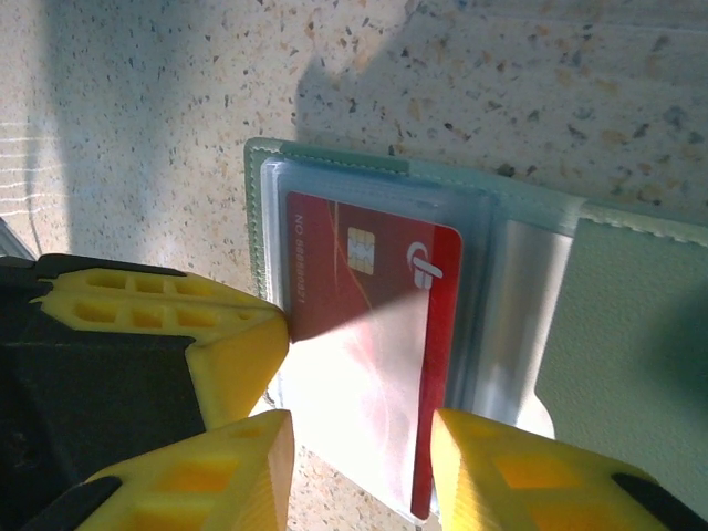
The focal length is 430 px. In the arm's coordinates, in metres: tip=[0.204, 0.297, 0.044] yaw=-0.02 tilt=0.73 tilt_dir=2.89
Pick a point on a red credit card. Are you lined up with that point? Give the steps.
Red credit card: pixel (365, 299)
Spot straight below the gripper: (419, 387)
Offset right in the image: about -0.016 m
Offset up in the image: about 0.020 m
Image right, in the arm's axes = (cos(yaw), sin(yaw)) = (cos(-0.02), sin(-0.02)) = (1.000, -0.020)
Image up, in the arm's axes = (-sin(yaw), cos(yaw)) = (0.020, 1.000)
Move = offset right * image right + offset up * image up = -0.016 * (1.000, -0.020) + 0.020 * (0.020, 1.000) = (-0.016, 0.020) m
New position = tip + move = (0.204, 0.297) + (-0.016, 0.020) = (0.188, 0.317) m
Distance to move = sqrt((-0.016)^2 + 0.020^2) = 0.026 m
Lined up (within 0.02 m)? 0.026 >= 0.02, so no
